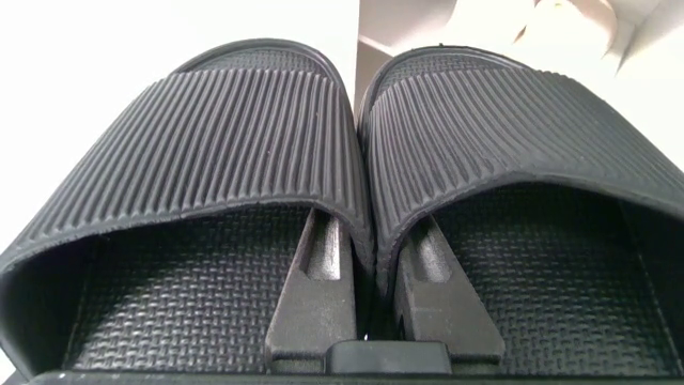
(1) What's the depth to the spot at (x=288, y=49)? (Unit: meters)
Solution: About 0.15 meters
